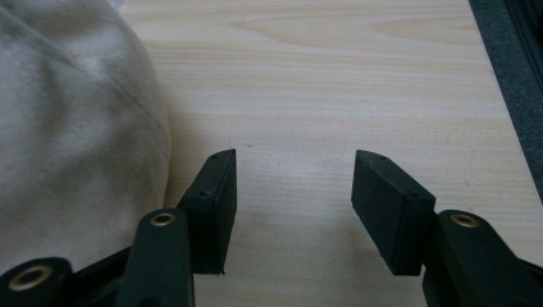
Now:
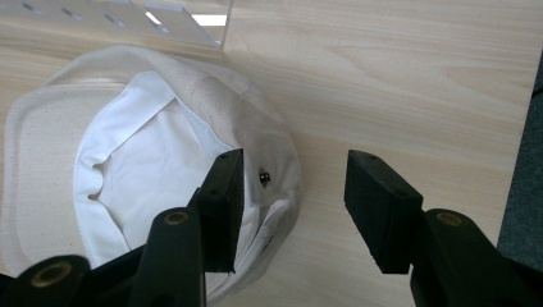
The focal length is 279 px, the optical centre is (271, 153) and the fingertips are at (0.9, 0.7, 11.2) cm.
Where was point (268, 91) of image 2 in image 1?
[159, 74]
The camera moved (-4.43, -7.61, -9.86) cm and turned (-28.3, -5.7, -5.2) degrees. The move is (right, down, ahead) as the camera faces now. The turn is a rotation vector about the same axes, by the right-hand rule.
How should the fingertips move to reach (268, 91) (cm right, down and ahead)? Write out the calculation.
Match in image 1: (159, 74)
Lens distortion: small
Corrected for the turn = (159, 74) rotated by (28.3, 5.7, 5.2) degrees = (176, -123)
Parallax in y = -123 - 91 = -214 px
Pixels from centre = -123 - 153 = -276 px
Depth = (focal length * move down - pixels from centre * move ahead) / parallax = (279 * (-7.61) - (-276) * (-9.86)) / (-214) = (-2123.19 - 2721.36) / (-214) = -4844.55 / (-214) = 22.6 cm
Right of the camera = (x - centre x) * depth / focal length = (268 - 271) * 22.6 / 279 = -0.2 cm
Down from the camera = (y - centre y) * depth / focal length = (91 - 153) * 22.6 / 279 = -5.0 cm
Offset = (right, down, depth) - fingertips = (-0.2, -5.0, 22.6) - (0.9, 0.7, 11.2) = (-1.1, -5.7, 11.4) cm
Would the fingertips close on that exact spot? no
